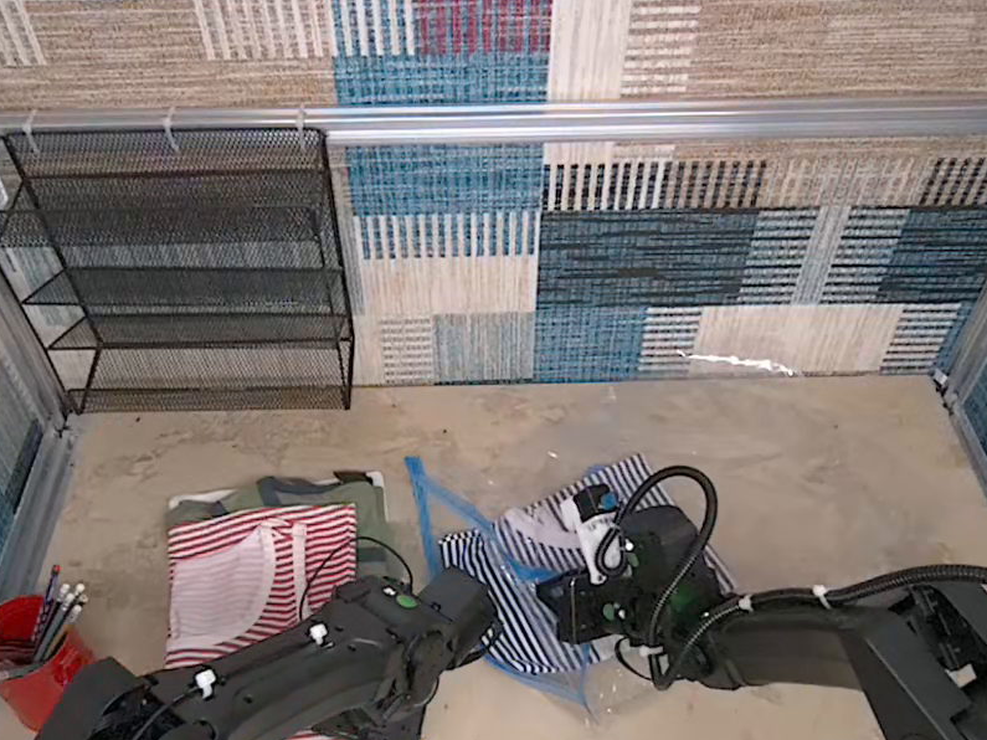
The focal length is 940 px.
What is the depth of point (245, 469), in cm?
116.1
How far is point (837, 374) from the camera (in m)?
1.27
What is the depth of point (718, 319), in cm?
119.4
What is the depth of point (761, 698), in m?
0.96
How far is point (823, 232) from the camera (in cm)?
110.1
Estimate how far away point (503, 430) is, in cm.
119.7
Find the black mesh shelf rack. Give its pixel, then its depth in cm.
(170, 261), 111.2 cm
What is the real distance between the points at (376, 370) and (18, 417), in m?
0.46
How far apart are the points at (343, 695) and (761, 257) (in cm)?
79.4
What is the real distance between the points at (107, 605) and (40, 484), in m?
0.26
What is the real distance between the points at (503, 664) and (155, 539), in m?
0.43
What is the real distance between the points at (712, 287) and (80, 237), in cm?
75.4
